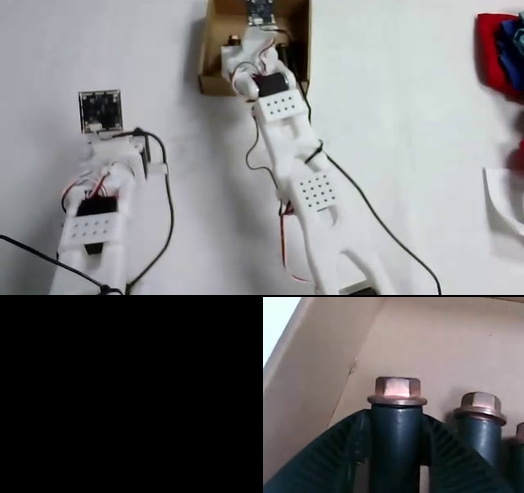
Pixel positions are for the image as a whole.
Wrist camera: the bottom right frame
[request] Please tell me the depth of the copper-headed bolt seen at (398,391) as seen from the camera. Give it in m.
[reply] 0.121 m
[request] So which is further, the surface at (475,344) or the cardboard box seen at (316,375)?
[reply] The surface at (475,344)
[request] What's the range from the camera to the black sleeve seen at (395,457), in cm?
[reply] 11.8 cm
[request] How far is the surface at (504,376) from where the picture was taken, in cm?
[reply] 14.9 cm
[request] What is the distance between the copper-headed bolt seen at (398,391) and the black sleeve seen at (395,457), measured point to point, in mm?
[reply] 23 mm
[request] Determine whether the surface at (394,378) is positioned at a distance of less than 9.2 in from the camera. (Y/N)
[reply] Y
